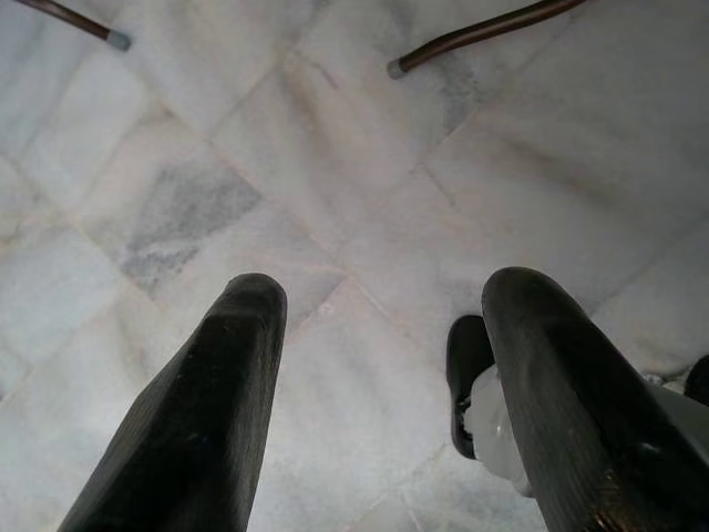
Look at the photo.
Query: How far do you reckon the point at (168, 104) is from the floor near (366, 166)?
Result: 13.2 inches
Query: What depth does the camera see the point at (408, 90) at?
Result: 26.1 inches
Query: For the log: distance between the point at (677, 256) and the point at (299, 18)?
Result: 25.3 inches
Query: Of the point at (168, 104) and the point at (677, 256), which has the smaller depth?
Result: The point at (677, 256)
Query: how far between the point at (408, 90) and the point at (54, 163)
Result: 23.2 inches
